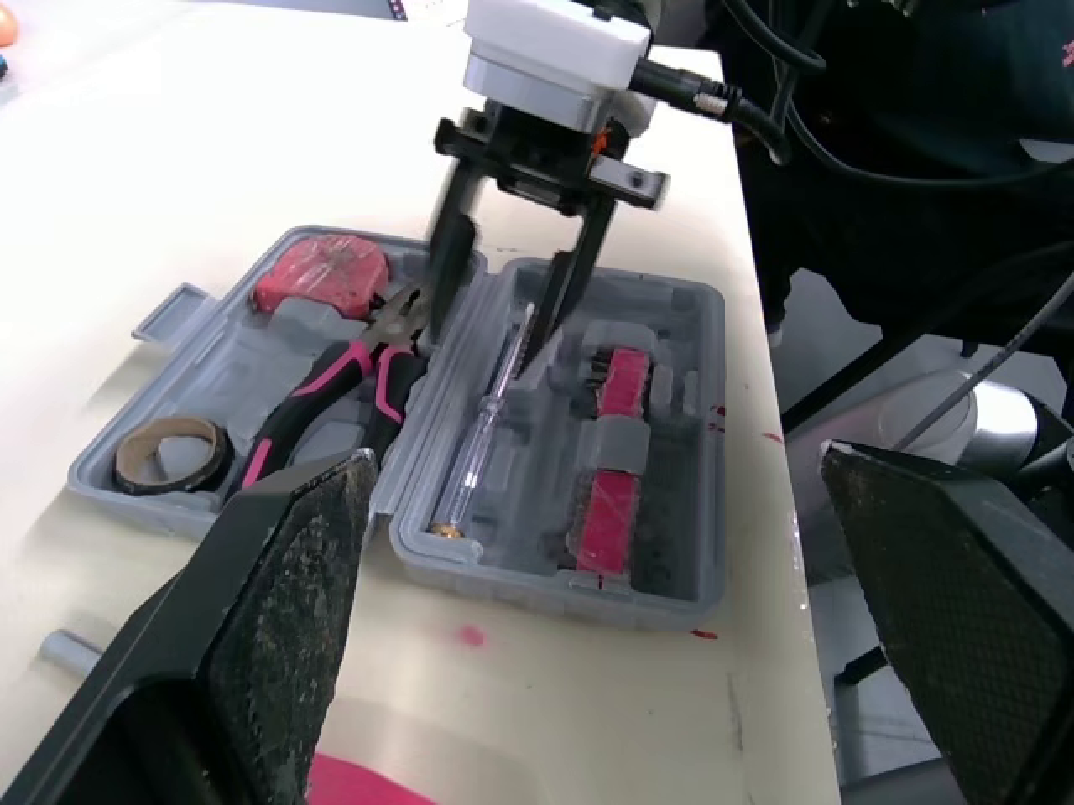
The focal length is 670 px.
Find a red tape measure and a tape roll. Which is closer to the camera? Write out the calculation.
Red tape measure: pixel (321, 275), depth ≈ 33.4 cm
Tape roll: pixel (170, 453), depth ≈ 25.4 cm
Comparison: 25.4 < 33.4
Closer to the camera: tape roll
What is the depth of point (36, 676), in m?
0.207
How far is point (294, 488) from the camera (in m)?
0.075
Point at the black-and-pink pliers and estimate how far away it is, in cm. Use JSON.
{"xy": [328, 403], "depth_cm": 28.0}
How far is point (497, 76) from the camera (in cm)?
17.3
